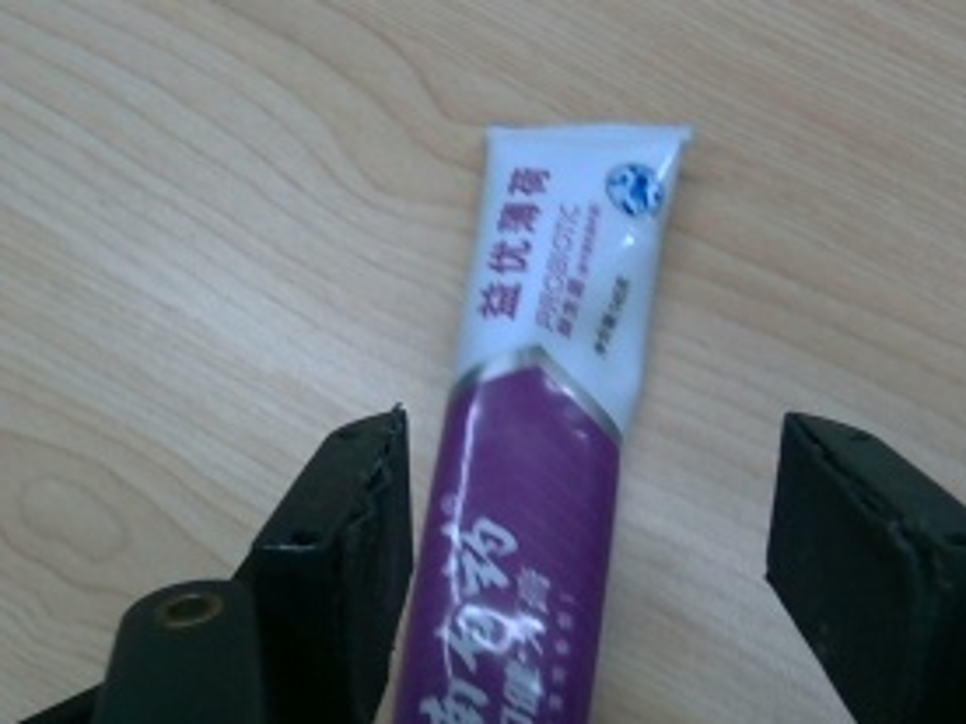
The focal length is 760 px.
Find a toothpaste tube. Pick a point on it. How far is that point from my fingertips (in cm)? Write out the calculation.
Where the fingertips would meet: at (587, 463), depth ≈ 11.2 cm
Toothpaste tube: at (575, 190), depth ≈ 15.6 cm
Ahead = object depth - fingertip depth = 15.6 - 11.2 = 4.4 cm
Right of the fingertips ≈ 0.1 cm
Down from the fingertips ≈ -5.3 cm
Straight-line distance = sqrt(ahead^2 + right^2 + down^2) = sqrt(4.4^2 + 0.1^2 + (-5.3)^2) = 6.9 cm
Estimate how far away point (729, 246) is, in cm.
17.2
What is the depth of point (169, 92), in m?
0.184
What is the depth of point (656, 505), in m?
0.154
